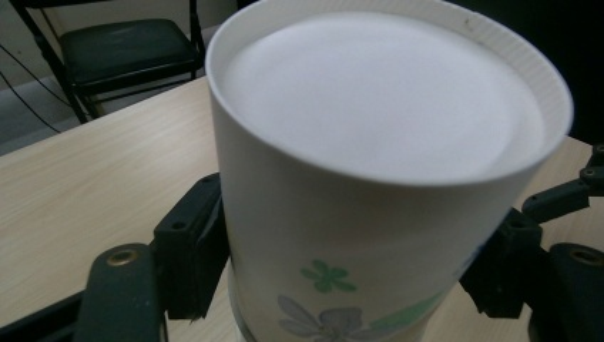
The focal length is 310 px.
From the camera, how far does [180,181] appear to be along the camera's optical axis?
0.308 metres

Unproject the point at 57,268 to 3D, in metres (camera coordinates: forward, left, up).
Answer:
(0.241, 0.192, -0.076)

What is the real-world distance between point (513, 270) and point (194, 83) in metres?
0.444

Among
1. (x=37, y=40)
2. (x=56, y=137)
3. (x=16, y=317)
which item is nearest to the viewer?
(x=16, y=317)

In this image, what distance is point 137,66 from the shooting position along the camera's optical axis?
0.939 meters

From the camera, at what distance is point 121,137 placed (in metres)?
0.351

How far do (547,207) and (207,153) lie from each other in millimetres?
303

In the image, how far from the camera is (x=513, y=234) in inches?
2.67

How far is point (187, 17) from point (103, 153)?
131.5 centimetres

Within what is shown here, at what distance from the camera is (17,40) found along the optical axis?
1.063 m

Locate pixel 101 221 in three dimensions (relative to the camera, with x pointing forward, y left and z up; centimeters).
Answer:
(27.2, 17.8, -4.5)

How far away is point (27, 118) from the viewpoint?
46.27 inches

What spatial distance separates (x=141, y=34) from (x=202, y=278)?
1.238 meters

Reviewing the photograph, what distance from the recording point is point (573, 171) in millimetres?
340

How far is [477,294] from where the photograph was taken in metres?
0.077

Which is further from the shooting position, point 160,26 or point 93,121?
point 160,26

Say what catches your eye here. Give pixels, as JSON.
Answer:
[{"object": "top cup", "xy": [371, 143]}]

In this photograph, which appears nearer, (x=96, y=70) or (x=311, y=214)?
(x=311, y=214)
